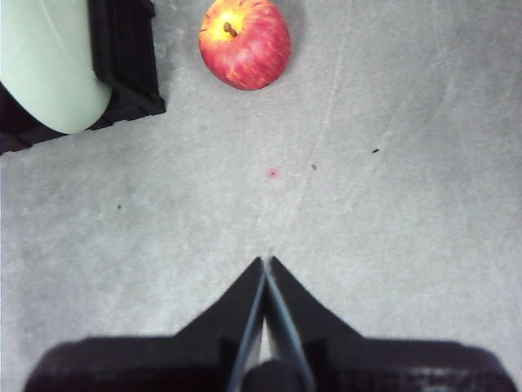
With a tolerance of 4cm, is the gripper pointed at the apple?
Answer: nope
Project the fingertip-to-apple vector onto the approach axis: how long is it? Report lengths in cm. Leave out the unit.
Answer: 18.9
